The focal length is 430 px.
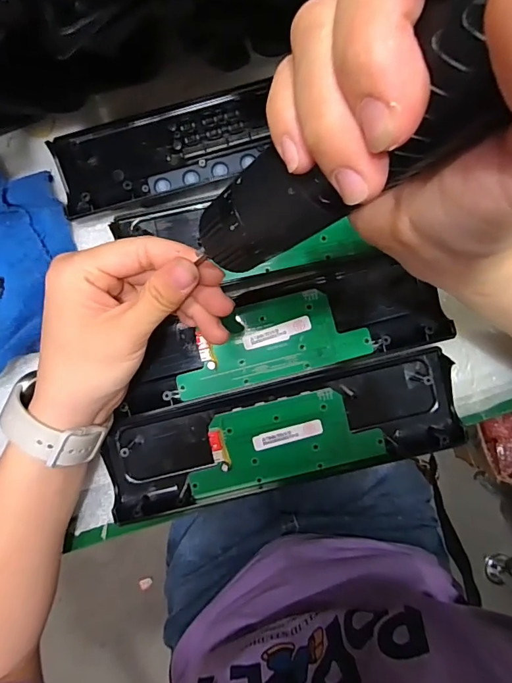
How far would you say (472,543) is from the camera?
108.8 centimetres

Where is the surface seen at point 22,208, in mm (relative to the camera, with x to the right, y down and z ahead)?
(-171, -97, 315)

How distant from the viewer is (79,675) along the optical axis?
96.8 centimetres

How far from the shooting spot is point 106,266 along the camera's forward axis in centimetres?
21.9

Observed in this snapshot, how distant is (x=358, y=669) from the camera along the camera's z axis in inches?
10.05

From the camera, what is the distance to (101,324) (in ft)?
0.718

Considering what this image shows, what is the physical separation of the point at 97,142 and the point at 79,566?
1.025 m

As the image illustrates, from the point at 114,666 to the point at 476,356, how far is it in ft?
3.727

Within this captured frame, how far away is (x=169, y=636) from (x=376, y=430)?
1.192ft

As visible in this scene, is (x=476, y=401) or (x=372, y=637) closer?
(x=372, y=637)

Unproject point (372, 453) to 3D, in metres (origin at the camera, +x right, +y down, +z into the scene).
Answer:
(0.081, 0.078, 0.301)

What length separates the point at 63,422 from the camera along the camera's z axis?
228 millimetres

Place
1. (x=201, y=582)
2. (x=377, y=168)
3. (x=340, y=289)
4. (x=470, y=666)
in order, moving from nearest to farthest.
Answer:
(x=377, y=168) < (x=470, y=666) < (x=340, y=289) < (x=201, y=582)

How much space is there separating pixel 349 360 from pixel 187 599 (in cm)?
34.0

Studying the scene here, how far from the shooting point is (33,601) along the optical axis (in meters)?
0.280

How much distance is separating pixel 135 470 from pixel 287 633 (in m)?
0.159

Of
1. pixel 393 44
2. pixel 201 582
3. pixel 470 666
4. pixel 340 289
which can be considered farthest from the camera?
pixel 201 582

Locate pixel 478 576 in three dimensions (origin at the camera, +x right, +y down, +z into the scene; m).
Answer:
(0.547, 0.578, 1.062)

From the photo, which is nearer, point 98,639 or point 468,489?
point 98,639

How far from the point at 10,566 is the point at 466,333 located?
33.3cm

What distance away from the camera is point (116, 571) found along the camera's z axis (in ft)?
3.489

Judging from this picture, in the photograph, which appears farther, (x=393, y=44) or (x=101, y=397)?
(x=101, y=397)

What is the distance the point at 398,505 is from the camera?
457 millimetres
